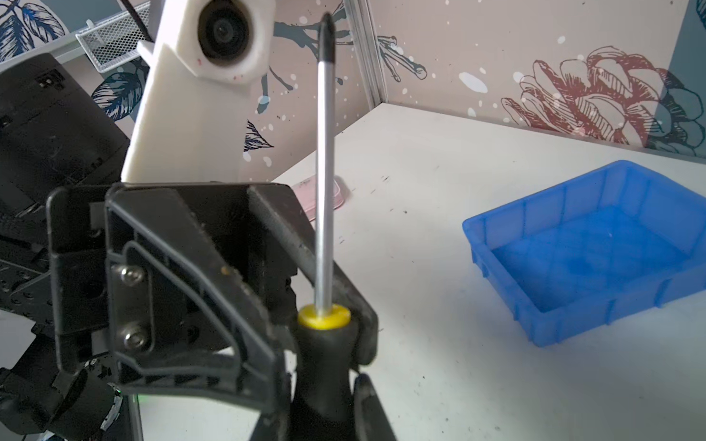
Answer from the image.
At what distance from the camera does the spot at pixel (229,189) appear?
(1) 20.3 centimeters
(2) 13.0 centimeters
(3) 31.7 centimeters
(2) 13.0 centimeters
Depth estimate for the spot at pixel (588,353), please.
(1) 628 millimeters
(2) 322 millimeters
(2) 322 millimeters
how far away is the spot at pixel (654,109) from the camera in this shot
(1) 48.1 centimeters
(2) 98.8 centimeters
(1) 48.1 centimeters
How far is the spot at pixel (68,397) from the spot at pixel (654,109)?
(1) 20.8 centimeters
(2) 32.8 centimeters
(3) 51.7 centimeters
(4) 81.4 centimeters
(4) 81.4 centimeters
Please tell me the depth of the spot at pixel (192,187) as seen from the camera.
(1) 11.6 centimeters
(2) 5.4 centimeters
(1) 11.6 centimeters
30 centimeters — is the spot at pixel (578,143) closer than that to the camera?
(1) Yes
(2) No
(2) No
